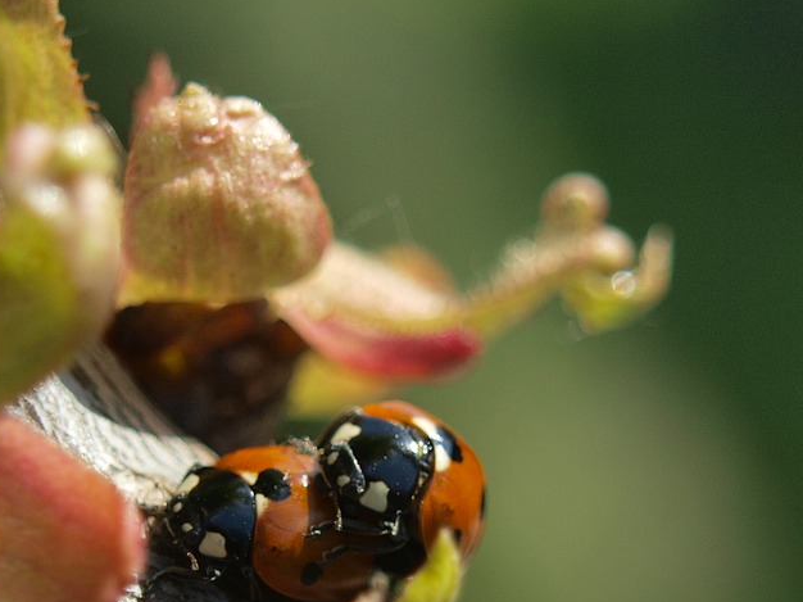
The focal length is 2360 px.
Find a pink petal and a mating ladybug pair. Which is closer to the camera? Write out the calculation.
Pink petal: at (50, 537), depth ≈ 6.7 cm
Mating ladybug pair: at (331, 503), depth ≈ 8.9 cm
Depths: 6.7 < 8.9
Closer to the camera: pink petal
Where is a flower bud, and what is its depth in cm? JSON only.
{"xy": [214, 199], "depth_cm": 7.7}
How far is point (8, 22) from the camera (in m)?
0.08
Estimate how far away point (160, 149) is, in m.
0.08
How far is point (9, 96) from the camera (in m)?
0.08
